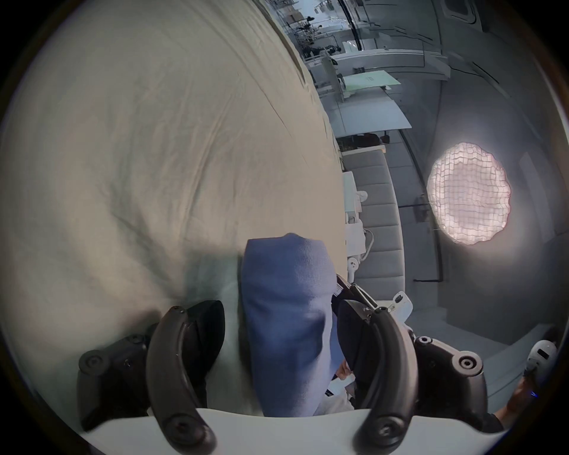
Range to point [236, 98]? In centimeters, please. About 11.6cm from the camera.
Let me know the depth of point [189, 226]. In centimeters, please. 7.8cm.
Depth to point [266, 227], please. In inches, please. It's roughly 5.9in from the lens.
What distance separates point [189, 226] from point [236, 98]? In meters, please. My estimate is 0.120m.
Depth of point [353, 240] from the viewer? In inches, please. The camera is 32.2in from point [353, 240].
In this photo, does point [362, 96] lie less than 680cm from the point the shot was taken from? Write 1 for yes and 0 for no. 1
